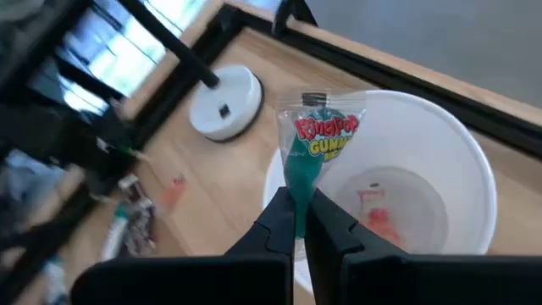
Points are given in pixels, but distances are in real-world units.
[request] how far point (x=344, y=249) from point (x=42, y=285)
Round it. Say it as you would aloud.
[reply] Sixty-seven centimetres.
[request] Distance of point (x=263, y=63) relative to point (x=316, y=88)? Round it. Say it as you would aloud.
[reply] Twelve centimetres.
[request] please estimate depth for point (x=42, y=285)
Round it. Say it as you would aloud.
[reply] Fifty centimetres.
